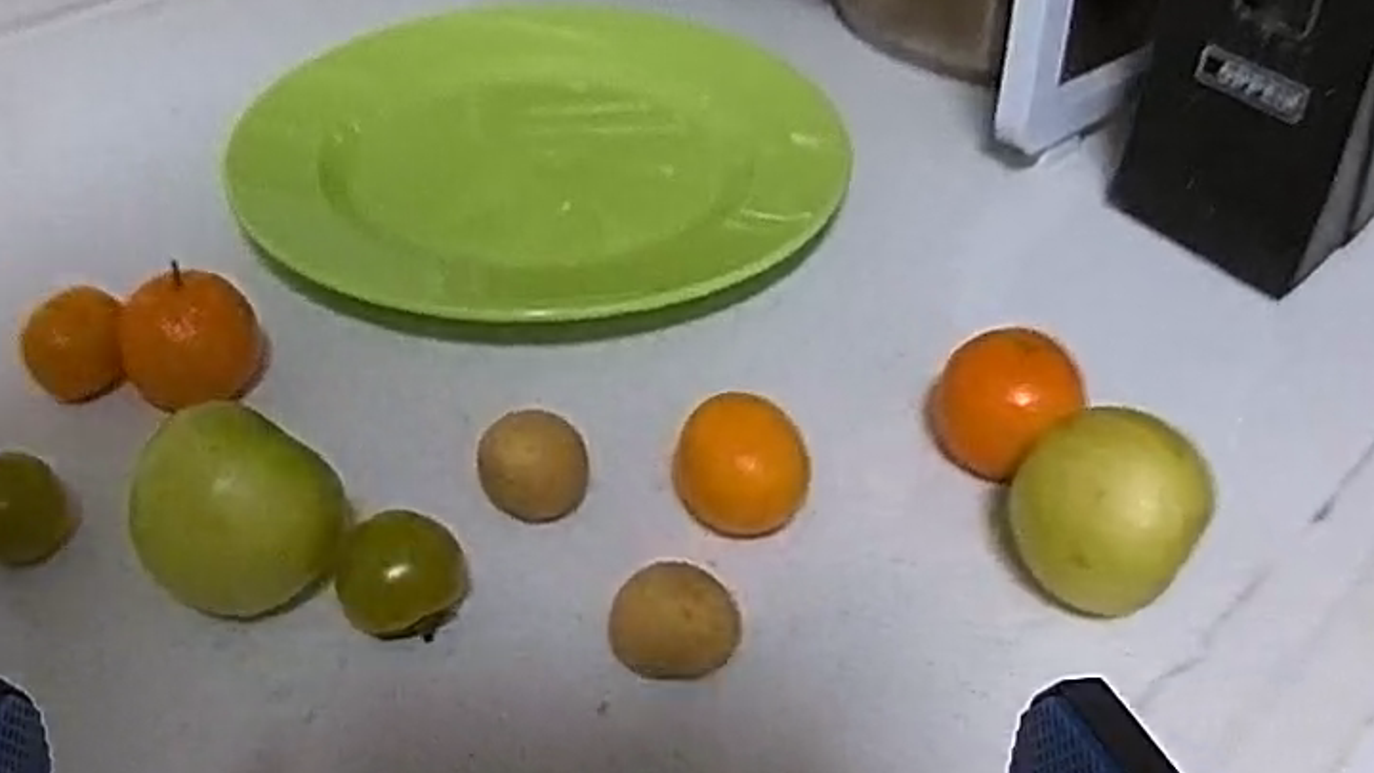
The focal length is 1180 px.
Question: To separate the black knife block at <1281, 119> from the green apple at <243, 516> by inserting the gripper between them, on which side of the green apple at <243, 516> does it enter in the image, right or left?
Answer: right

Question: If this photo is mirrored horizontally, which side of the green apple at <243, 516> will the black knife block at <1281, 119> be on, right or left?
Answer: left

